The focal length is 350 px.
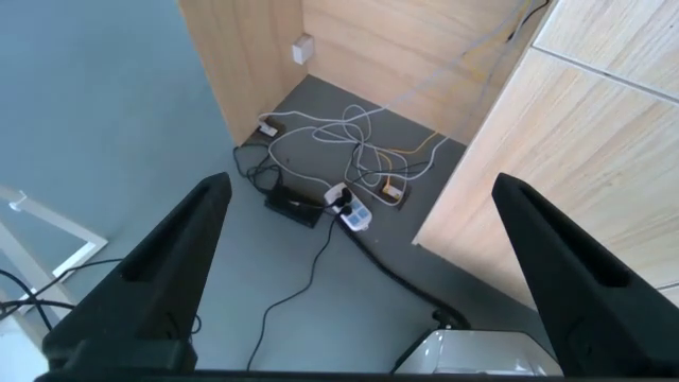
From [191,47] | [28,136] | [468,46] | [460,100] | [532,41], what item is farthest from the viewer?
[191,47]

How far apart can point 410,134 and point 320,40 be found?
17.43 inches

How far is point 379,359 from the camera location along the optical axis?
3.011 feet

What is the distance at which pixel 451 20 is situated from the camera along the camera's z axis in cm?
91.6

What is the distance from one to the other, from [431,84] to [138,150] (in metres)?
0.988

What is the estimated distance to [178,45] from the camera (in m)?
1.430

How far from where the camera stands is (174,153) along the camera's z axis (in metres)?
1.182

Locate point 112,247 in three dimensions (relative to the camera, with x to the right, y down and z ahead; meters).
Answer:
(-0.657, 0.153, 1.020)

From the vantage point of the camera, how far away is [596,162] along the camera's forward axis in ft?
1.725

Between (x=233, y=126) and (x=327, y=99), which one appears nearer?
(x=233, y=126)

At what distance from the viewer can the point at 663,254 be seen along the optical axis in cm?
59.2

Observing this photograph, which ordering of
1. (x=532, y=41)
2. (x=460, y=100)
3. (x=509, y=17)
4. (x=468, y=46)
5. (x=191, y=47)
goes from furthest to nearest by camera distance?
1. (x=191, y=47)
2. (x=460, y=100)
3. (x=468, y=46)
4. (x=509, y=17)
5. (x=532, y=41)

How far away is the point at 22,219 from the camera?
1.063 meters

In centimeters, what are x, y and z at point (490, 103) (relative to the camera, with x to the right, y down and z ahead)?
(45.0, -27.1, 103.6)

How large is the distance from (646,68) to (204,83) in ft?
4.293

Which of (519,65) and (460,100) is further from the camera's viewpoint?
(460,100)

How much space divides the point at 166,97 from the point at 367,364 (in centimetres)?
114.2

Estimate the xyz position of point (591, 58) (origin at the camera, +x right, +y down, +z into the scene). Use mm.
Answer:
(306, -165, 423)

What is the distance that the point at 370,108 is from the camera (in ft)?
4.174

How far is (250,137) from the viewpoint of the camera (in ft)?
3.991

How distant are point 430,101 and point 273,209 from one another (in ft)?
2.012

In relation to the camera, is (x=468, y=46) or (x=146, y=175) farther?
(x=146, y=175)

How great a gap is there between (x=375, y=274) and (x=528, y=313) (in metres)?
0.443
